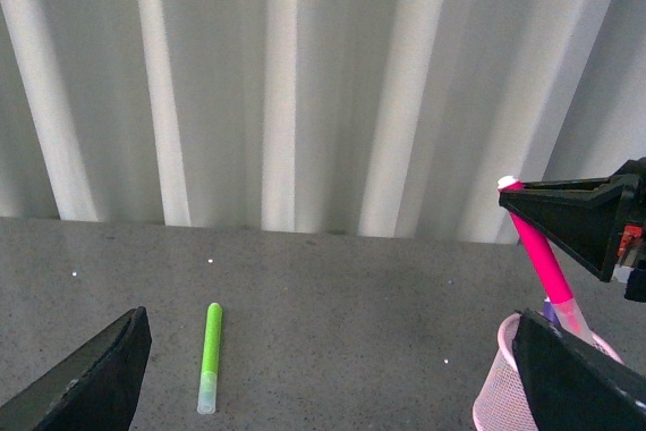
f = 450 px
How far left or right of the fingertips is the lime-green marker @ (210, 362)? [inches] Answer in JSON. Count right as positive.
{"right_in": -3.3}
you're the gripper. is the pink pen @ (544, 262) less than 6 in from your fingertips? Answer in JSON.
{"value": false}
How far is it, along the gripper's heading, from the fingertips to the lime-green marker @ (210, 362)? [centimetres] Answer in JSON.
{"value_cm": 23.8}
